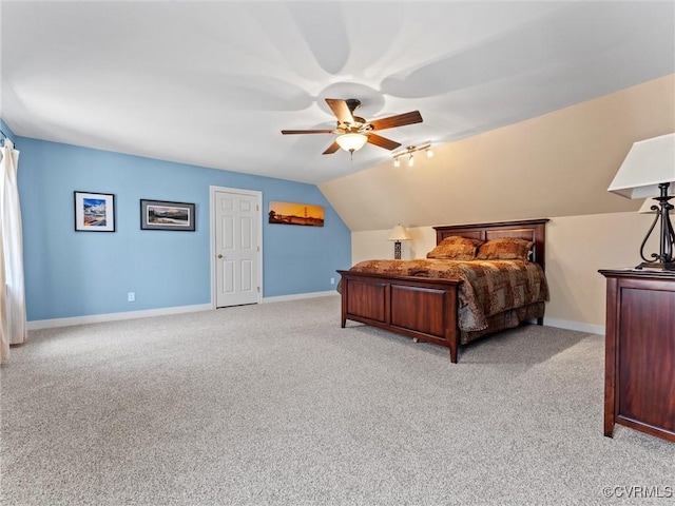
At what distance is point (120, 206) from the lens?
4508 mm

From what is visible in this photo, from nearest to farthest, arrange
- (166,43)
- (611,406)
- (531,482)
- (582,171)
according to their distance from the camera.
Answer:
(531,482) → (611,406) → (166,43) → (582,171)

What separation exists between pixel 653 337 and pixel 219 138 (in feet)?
13.7

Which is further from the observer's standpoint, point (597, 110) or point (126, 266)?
point (126, 266)

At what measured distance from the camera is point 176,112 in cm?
310

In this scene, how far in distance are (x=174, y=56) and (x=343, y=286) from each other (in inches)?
112

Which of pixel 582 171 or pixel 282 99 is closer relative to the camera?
pixel 282 99

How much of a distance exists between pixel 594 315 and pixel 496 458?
323cm

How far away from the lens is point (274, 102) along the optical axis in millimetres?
2869

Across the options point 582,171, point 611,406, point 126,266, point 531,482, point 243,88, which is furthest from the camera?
point 126,266

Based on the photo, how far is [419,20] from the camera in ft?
6.02

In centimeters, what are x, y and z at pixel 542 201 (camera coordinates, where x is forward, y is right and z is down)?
(405, 262, -65)

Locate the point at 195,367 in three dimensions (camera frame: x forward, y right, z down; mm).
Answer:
(2719, -1214, 979)

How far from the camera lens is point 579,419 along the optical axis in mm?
1874

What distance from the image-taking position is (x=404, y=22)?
185 centimetres

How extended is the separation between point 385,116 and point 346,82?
2.43 ft

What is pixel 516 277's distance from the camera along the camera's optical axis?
3.60 m

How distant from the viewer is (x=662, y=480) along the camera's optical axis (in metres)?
1.40

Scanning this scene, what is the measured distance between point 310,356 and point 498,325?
6.61 ft

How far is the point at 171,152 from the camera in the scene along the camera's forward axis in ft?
14.5

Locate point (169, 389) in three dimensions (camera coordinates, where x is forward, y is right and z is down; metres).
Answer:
(2.29, -1.21, 0.98)

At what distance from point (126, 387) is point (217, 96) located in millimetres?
2439

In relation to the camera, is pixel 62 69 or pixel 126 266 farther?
pixel 126 266
